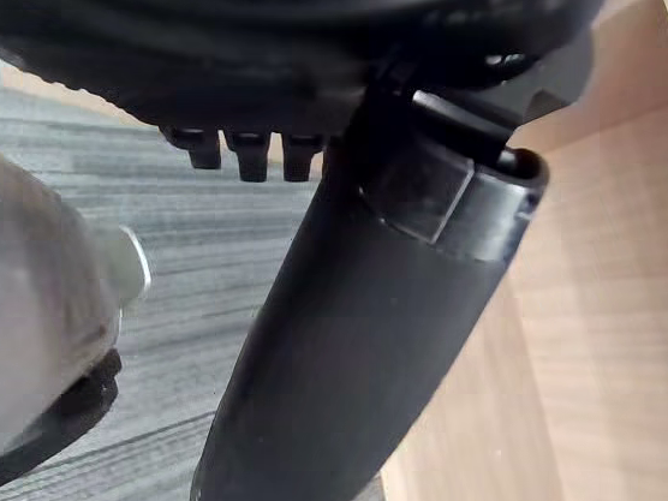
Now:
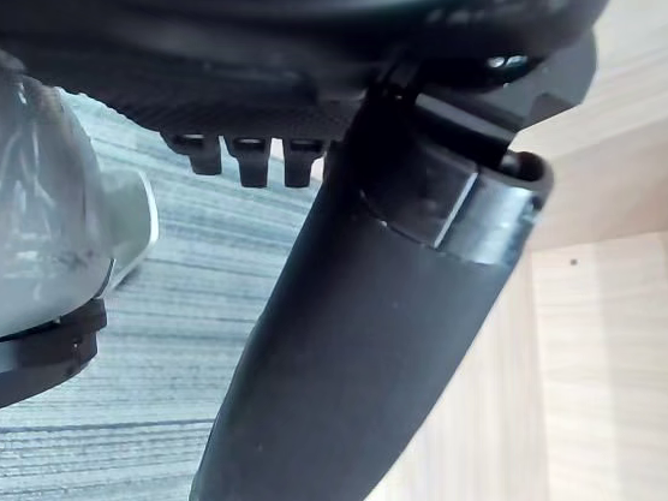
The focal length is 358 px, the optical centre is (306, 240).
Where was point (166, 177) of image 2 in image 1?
[115, 191]
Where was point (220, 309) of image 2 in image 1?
[204, 307]
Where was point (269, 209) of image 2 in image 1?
[228, 199]
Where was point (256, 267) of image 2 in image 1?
[229, 258]
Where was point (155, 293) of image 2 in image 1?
[136, 308]
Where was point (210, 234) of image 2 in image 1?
[176, 238]
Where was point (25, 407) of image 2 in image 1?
hidden
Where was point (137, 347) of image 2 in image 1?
[132, 363]
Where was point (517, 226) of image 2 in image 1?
on the gripper
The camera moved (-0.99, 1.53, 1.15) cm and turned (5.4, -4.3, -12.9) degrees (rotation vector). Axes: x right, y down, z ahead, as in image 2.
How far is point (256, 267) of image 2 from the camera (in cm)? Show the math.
Same point in image 1: (229, 258)
Lens distortion: small
With the camera's turn undone = (229, 258) rotated by (-5.4, 4.3, 12.9) degrees = (250, 277)
Disparity in y = 277 - 267 = 10 px
Pixels from centre = 277 - 240 = 37 px
Depth = (focal length × move down - pixels from centre × move ahead) / disparity = (358 × 1.53 - 37 × 1.15) / 10 = (547.74 - 42.55) / 10 = 505.19 / 10 = 50.5 cm
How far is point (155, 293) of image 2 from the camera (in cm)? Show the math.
Same point in image 1: (136, 308)
Lens distortion: small
With the camera's turn undone = (136, 308) rotated by (-5.4, 4.3, 12.9) degrees = (151, 304)
Disparity in y = 304 - 293 = 11 px
Pixels from centre = 304 - 240 = 64 px
Depth = (focal length × move down - pixels from centre × move ahead) / disparity = (358 × 1.53 - 64 × 1.15) / 11 = (547.74 - 73.6) / 11 = 474.14 / 11 = 43.1 cm
